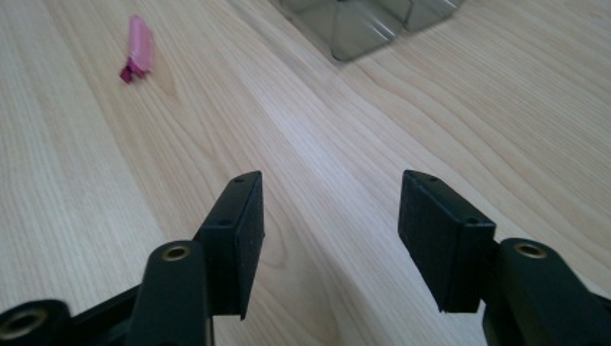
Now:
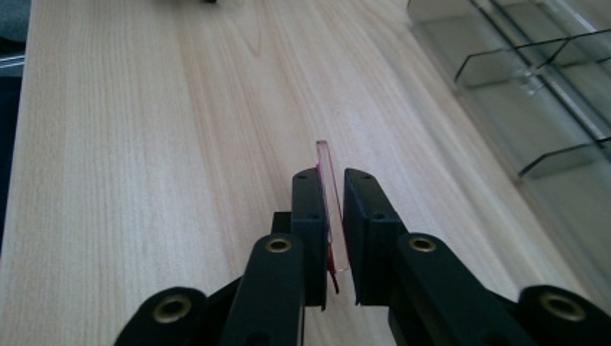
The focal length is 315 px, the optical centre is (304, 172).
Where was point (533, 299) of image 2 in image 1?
on the gripper
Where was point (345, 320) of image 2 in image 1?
[175, 101]
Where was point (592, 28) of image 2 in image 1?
out of view
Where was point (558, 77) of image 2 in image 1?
out of view
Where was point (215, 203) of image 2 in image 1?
[79, 66]
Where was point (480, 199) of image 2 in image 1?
[265, 30]
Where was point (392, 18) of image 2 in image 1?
out of view
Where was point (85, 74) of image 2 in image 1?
out of view
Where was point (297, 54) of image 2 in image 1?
out of view
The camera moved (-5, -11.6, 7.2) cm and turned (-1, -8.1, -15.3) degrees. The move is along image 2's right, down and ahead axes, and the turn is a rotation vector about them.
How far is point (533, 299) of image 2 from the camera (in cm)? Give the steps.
Match in image 1: it moves with the camera, so can't triangulate
Estimated depth ≈ 5.5 cm
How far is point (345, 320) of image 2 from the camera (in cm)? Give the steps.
Match in image 1: (175, 101)
Lens distortion: small
Without the rotation = (175, 101) rotated by (1, 8.1, 15.3) degrees = (246, 74)
Parallax in y = 74 - 320 = -246 px
Pixels from centre = 74 - 172 = -98 px
Depth = (focal length * move down - pixels from centre * move ahead) / parallax = (315 * (-11.6) - (-98) * 7.2) / (-246) = (-3654 - (-705.6)) / (-246) = -2948.4 / (-246) = 12.0 cm
